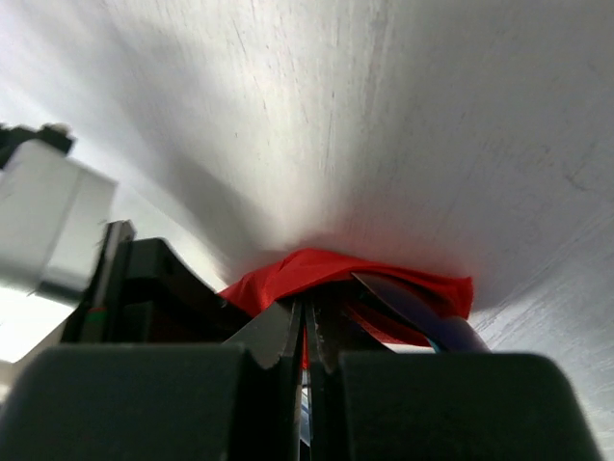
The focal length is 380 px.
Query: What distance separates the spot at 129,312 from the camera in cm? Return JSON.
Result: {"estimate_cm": 12.7}
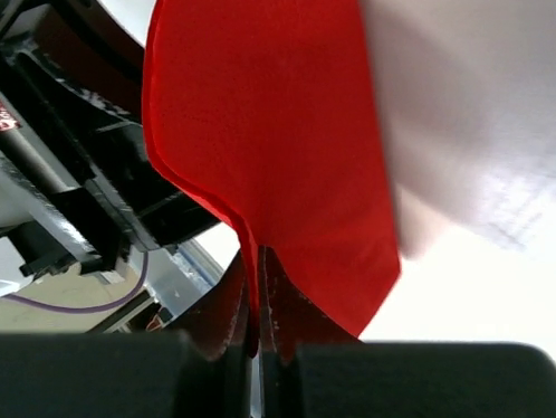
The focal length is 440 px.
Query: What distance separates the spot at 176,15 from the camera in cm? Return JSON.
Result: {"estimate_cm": 10.6}
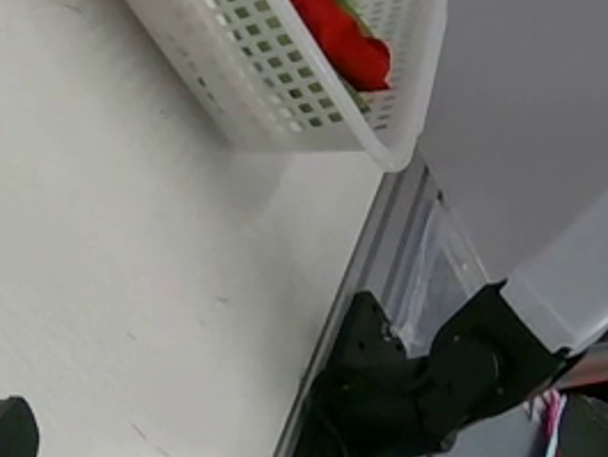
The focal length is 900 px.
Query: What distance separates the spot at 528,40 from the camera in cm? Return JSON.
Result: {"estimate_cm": 72.7}
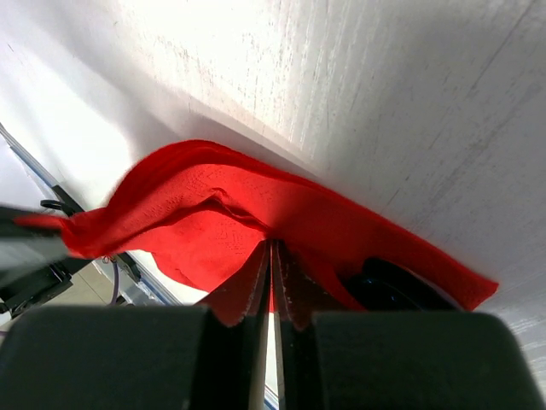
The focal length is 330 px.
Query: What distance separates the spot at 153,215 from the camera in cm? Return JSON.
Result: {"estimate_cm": 15.4}
